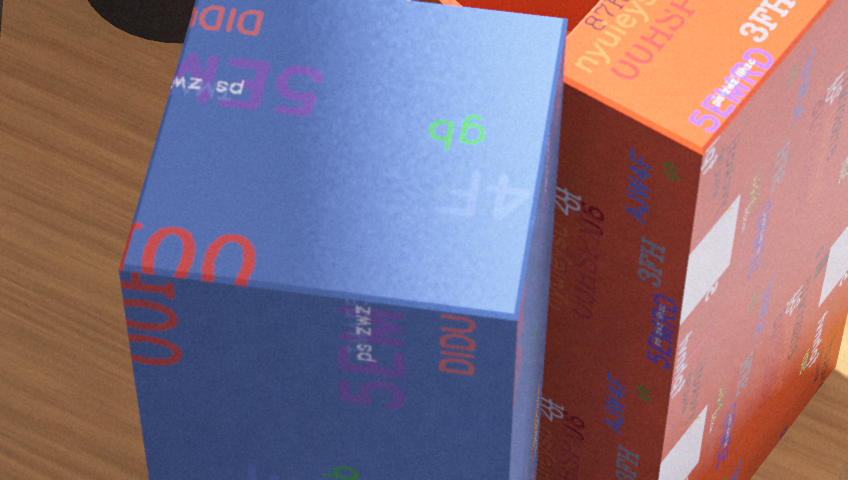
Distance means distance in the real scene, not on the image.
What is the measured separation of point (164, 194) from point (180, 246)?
12 mm

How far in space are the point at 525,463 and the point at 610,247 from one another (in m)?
0.048

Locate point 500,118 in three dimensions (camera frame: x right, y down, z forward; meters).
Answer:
(0.013, -0.021, 0.453)

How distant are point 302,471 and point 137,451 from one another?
169 mm

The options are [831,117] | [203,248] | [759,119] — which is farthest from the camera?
[831,117]

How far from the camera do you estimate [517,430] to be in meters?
0.473

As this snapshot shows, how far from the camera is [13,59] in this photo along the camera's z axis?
71.4 centimetres

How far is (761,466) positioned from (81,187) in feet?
0.630

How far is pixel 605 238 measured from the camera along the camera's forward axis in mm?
508

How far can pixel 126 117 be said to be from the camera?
2.301 ft

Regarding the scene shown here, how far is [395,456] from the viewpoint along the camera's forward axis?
46.5 cm

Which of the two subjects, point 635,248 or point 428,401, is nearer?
point 428,401

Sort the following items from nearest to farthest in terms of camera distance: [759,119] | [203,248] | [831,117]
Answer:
[203,248] → [759,119] → [831,117]

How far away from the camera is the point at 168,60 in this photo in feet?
2.342

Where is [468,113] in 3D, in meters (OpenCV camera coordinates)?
(0.008, -0.022, 0.454)

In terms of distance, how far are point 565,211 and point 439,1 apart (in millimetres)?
125

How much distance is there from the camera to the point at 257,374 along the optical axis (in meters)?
0.451

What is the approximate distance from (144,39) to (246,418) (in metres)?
0.274

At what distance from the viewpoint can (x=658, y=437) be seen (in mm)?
545

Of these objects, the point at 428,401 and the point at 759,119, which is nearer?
the point at 428,401

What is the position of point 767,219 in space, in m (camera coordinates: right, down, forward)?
(0.069, -0.004, 0.530)

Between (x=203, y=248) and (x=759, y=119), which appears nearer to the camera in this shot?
(x=203, y=248)

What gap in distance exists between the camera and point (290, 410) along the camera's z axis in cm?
45.9
